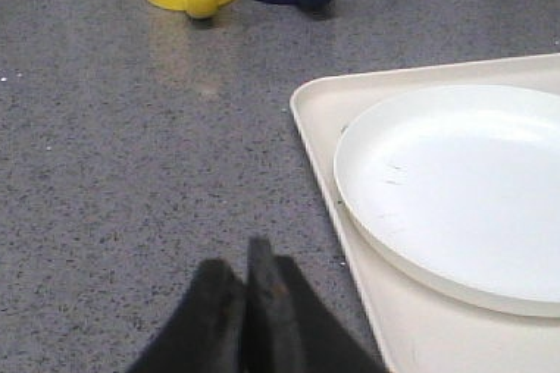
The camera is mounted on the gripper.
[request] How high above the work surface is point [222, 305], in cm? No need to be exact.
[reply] approx. 18 centimeters
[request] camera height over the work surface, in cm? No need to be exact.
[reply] approx. 26 centimeters
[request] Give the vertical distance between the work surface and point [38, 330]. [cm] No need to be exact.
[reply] approx. 0 centimeters
